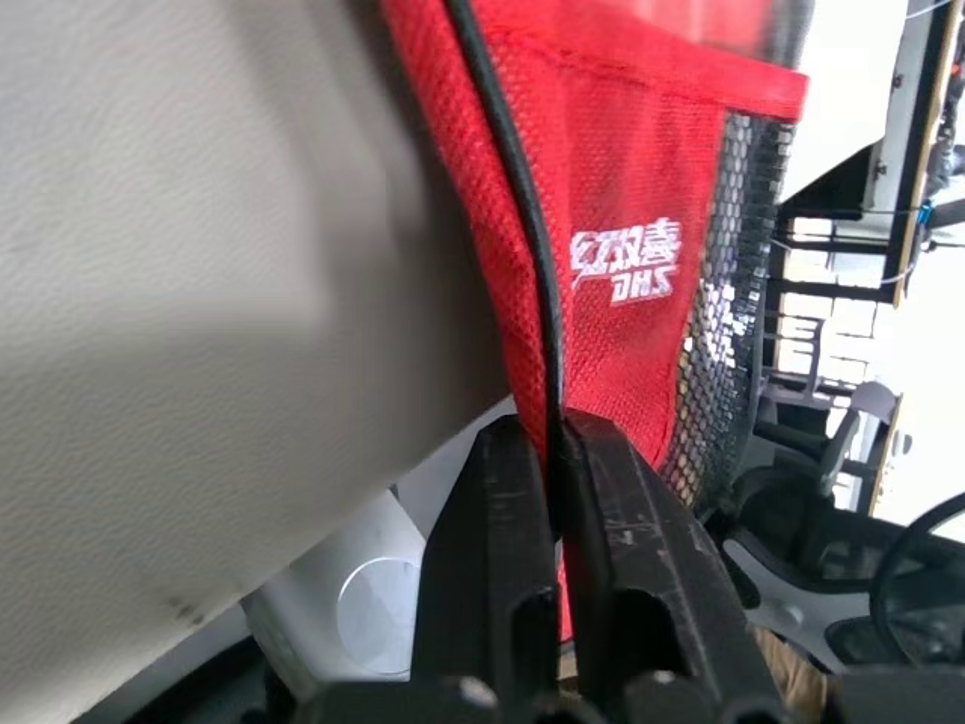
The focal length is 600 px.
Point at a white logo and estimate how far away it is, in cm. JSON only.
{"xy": [638, 255], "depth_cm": 12.6}
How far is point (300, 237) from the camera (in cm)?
8.1
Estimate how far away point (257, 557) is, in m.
0.086
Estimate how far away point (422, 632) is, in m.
0.060
